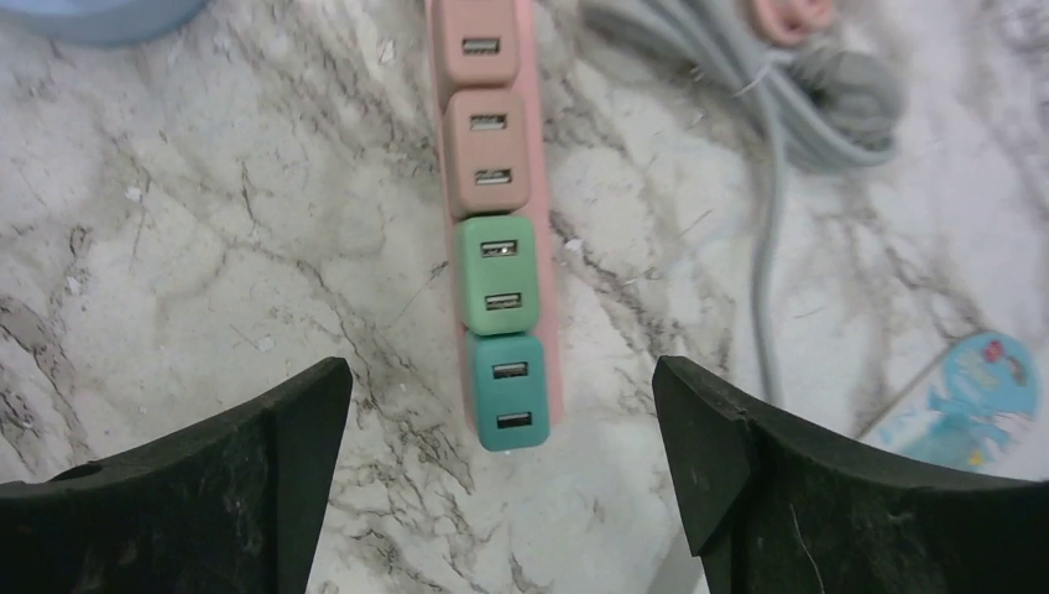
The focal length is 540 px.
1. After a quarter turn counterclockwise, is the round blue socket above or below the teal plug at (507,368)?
Below
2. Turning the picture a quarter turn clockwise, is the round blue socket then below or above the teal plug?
Above
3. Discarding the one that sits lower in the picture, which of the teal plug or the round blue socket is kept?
The round blue socket
